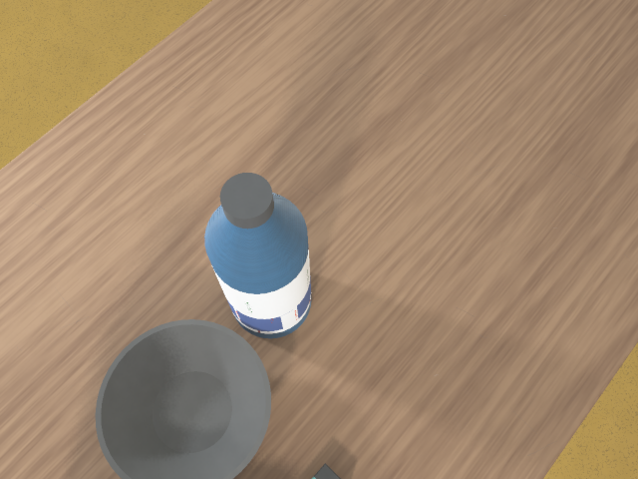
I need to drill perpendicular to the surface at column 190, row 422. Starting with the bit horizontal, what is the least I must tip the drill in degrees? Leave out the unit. 90
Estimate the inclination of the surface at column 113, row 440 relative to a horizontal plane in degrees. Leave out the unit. 52
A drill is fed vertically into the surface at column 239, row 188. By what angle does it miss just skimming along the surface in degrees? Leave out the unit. 90
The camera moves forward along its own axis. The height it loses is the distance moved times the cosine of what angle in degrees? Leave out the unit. 24
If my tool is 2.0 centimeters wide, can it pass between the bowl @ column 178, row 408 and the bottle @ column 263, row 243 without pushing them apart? no
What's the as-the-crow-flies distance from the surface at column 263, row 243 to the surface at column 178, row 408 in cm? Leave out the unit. 18.3
